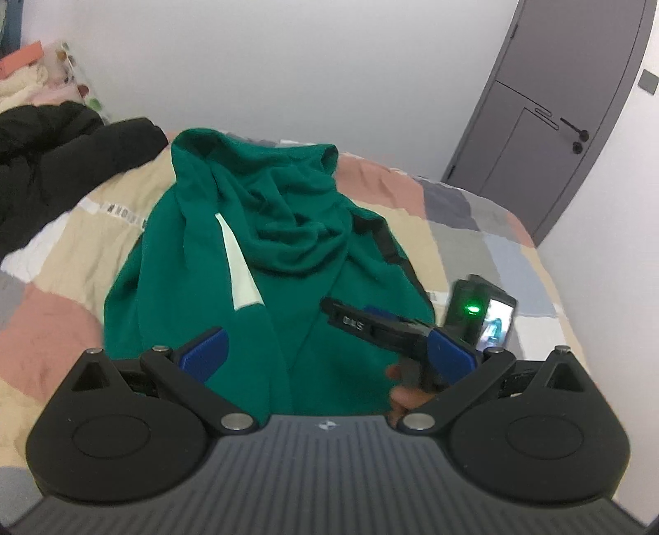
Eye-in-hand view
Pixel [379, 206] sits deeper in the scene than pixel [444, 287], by 10.2 cm.
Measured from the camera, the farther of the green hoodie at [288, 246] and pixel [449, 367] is the green hoodie at [288, 246].
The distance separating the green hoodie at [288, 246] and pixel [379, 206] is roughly 31.3 cm.
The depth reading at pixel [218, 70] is 134.2 cm.
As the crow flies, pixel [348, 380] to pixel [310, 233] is 22.8 cm.
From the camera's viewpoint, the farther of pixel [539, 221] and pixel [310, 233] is pixel [539, 221].
